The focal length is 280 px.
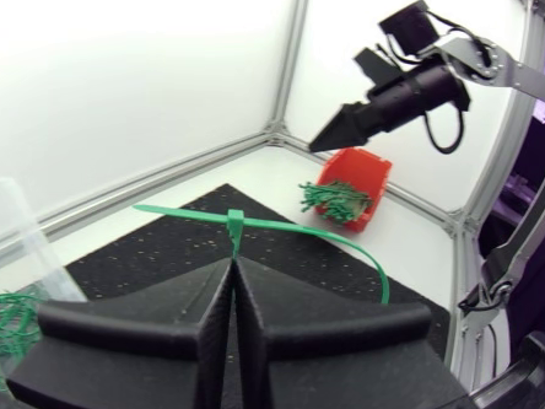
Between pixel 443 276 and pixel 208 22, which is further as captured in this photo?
pixel 443 276

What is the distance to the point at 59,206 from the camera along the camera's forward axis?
409 mm

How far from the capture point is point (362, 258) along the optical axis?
0.555 meters

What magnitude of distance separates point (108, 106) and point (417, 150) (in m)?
0.807

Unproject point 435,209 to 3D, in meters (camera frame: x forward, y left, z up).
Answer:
(0.753, -0.503, -0.021)

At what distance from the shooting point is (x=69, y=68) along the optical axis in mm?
316

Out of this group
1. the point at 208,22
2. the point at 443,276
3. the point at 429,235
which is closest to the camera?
the point at 208,22

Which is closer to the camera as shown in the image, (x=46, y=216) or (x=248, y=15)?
(x=46, y=216)

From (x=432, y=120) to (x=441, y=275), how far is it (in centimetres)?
42.7

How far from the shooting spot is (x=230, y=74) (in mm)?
661

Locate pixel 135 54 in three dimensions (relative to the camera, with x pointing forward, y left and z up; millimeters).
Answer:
(414, 245, 277)

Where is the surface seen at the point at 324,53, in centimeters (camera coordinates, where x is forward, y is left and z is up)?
(77.0, -17.7, 46.5)

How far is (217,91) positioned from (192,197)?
0.917ft

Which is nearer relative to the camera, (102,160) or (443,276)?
(102,160)

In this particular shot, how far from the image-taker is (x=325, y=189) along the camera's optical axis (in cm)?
59.1

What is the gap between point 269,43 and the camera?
2.397ft

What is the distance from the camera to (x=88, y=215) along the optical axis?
44.7 cm

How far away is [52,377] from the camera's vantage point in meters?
0.024

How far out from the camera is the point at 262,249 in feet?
1.631

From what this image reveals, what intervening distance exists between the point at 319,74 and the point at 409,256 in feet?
1.959

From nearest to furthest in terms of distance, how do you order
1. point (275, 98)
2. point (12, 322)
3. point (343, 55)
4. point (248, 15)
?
point (12, 322)
point (248, 15)
point (343, 55)
point (275, 98)

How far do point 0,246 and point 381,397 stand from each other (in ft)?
1.749

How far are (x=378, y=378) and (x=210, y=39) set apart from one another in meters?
0.668
